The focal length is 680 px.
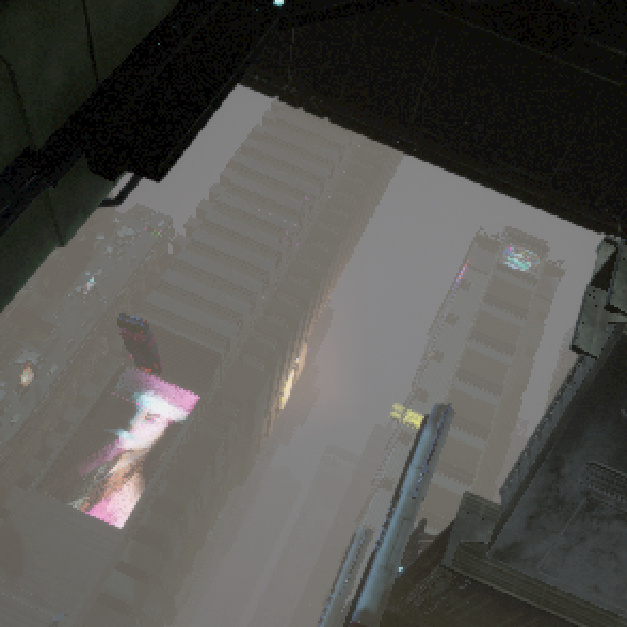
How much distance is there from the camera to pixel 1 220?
5.39 meters

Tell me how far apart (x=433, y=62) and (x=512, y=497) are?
928 cm

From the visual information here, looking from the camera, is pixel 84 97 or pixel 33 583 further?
pixel 33 583

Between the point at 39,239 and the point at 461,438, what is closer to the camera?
the point at 39,239

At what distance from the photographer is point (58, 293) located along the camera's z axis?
75237mm

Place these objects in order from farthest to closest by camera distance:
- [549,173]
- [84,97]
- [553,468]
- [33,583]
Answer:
[33,583] > [553,468] > [549,173] > [84,97]

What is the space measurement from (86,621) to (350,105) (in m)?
56.1

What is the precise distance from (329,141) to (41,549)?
177 feet

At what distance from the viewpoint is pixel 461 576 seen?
1550 cm

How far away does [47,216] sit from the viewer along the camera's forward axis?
6.21 m

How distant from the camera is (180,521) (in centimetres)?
6328

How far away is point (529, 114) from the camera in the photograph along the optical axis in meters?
9.80

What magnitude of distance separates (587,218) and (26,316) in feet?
224

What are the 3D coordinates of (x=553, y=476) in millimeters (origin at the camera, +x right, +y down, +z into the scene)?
(4967, 3399, 13589)

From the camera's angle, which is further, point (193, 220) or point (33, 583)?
point (193, 220)

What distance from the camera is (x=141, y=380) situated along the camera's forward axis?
76120mm

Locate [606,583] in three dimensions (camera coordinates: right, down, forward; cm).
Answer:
(641, 590, 1401)

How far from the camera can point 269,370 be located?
73377 millimetres

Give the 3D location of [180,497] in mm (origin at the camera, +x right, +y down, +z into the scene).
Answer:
(-12309, 17286, 62051)

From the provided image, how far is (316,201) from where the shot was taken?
79733mm

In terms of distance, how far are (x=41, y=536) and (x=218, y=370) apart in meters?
21.3

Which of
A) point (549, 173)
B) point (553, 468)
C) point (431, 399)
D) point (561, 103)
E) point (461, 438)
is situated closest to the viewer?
point (561, 103)

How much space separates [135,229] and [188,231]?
6.47 m
